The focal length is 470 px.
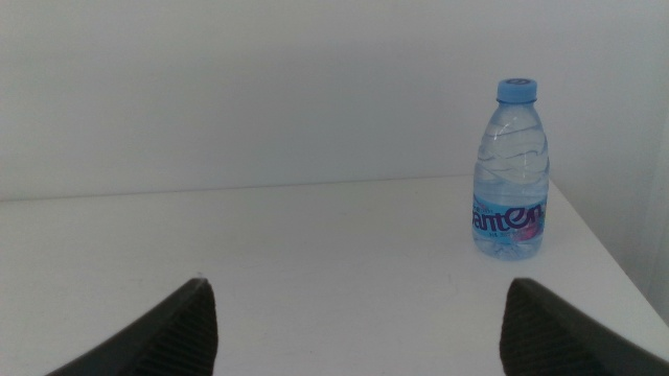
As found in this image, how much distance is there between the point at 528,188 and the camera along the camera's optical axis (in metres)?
0.420

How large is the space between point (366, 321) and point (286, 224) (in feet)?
0.643

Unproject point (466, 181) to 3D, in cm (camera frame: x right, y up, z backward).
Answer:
(18.2, 1.2, -61.8)

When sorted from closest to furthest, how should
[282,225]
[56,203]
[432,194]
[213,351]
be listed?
[213,351]
[282,225]
[432,194]
[56,203]

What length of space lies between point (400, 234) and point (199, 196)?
291mm

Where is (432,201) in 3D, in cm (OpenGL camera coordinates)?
(12.7, -1.3, -57.6)

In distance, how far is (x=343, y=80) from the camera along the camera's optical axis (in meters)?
0.580

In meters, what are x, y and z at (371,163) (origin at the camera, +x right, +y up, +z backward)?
(0.058, 0.036, -0.627)

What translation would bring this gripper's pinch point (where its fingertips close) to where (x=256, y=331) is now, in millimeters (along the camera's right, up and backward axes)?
(-66, -84, -268)

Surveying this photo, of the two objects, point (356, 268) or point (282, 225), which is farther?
point (282, 225)

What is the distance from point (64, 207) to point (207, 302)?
0.638m

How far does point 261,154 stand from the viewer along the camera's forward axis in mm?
630

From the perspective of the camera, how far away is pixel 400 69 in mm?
570

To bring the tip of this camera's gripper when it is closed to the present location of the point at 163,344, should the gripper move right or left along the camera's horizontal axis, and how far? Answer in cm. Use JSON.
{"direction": "left", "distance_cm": 3.8}

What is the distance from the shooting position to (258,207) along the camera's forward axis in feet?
1.973

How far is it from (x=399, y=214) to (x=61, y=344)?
35.7cm

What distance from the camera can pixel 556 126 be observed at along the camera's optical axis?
23.27 inches

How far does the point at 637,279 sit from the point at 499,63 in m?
0.376

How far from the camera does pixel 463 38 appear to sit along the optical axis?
550 mm

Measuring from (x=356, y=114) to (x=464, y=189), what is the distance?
0.544 ft

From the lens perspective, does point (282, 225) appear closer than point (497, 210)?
No

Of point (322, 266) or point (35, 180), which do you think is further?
point (35, 180)

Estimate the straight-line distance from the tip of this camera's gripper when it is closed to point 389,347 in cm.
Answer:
25.9

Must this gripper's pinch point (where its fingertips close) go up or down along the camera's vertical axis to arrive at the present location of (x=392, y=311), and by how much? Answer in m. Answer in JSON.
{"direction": "down", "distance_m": 0.070}

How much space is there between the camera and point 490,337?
360 millimetres

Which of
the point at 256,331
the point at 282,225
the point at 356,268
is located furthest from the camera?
the point at 282,225

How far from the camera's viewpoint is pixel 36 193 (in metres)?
0.679
